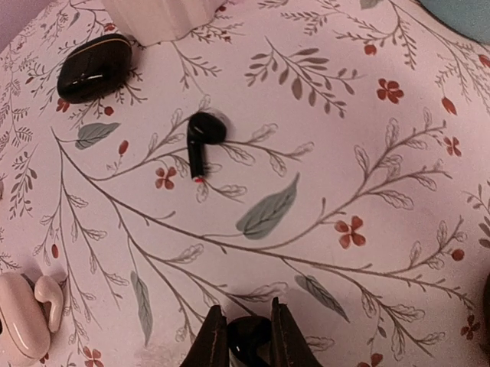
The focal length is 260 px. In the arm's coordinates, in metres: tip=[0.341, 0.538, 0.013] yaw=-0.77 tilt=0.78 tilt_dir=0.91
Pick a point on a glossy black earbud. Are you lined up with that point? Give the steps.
Glossy black earbud: at (250, 332)
Spot straight below the gripper: (250, 313)
Error right in the picture ~ 0.001 m
Error up in the picture ~ -0.006 m
Picture right, in the arm's axes = (cos(yaw), sin(yaw)) = (cos(-0.77), sin(-0.77)) = (0.718, -0.696)
Picture up, in the arm's axes = (-sin(yaw), cos(yaw)) = (0.696, 0.718)
Move = error right * picture right + error up * picture up = 0.001 * (0.718, -0.696) + (-0.006) * (0.696, 0.718) = (-0.003, -0.005) m
New position = tip + move = (0.341, 0.538) + (-0.003, -0.005) = (0.338, 0.533) m
Length of the move = sqrt((-0.003)**2 + (-0.005)**2) = 0.006 m
Lined up (within 0.02 m)? 0.006 < 0.02, so yes
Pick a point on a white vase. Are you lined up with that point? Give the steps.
White vase: at (154, 22)
Spot straight below the gripper: (250, 313)
Error right in the picture ~ -0.051 m
Error up in the picture ~ 0.155 m
Picture right, in the arm's axes = (cos(yaw), sin(yaw)) = (cos(-0.77), sin(-0.77)) = (0.718, -0.696)
Picture up, in the arm's axes = (-sin(yaw), cos(yaw)) = (0.696, 0.718)
Move = error right * picture right + error up * picture up = -0.051 * (0.718, -0.696) + 0.155 * (0.696, 0.718) = (0.071, 0.147) m
New position = tip + move = (0.341, 0.538) + (0.071, 0.147) = (0.412, 0.685) m
Length of the move = sqrt(0.071**2 + 0.147**2) = 0.163 m
Lined up (within 0.02 m)? 0.163 >= 0.02, so no
